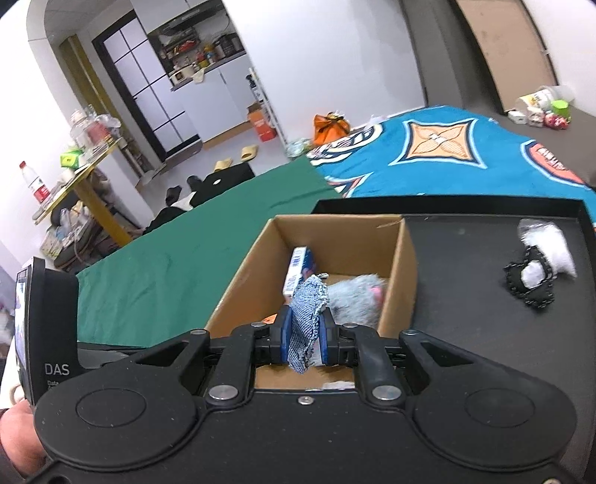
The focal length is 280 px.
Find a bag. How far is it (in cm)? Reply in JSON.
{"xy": [332, 126], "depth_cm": 126.5}
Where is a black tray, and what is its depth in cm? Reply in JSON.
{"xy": [464, 239], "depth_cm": 29.8}
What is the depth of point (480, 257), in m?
0.273
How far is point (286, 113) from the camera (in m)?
1.355
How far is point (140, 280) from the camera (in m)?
0.523
